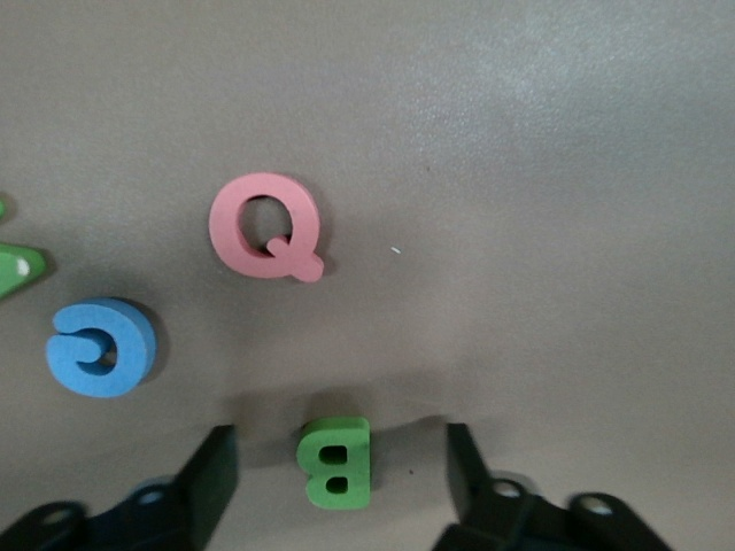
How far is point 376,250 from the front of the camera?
5.63 inches

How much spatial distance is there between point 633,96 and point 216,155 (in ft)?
0.425

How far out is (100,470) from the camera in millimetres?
156

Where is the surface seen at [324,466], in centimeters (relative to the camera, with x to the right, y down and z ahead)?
(-1.5, 6.4, 14.9)

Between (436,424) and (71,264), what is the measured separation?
0.435ft

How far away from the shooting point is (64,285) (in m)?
0.143

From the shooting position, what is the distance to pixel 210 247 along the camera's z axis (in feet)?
0.465

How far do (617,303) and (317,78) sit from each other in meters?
0.121

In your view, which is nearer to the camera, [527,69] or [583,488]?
[527,69]

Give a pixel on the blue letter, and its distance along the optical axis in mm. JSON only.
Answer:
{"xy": [101, 348], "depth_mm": 140}

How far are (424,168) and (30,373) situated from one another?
0.484 feet

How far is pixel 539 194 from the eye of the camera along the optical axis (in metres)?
0.141

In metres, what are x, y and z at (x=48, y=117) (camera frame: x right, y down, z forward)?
(-0.097, -0.048, 0.132)

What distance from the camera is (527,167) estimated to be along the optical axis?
139mm

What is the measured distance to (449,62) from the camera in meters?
0.132

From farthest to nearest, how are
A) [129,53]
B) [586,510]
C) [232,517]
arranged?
[232,517] > [129,53] > [586,510]

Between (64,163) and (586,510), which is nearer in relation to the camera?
(586,510)

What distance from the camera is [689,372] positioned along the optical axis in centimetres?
15.5
